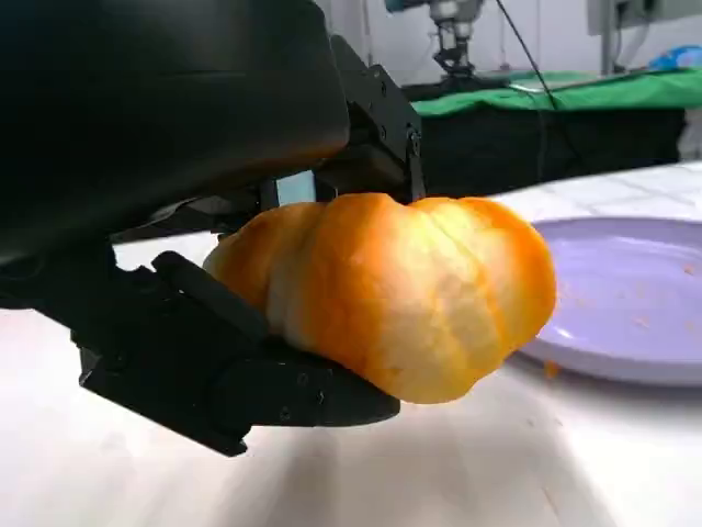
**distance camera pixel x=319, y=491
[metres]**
0.161

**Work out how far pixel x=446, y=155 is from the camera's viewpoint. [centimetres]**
83.4

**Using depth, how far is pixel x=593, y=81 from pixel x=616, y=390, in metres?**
0.833

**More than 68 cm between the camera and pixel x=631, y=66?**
yes

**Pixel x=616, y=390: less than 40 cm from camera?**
yes

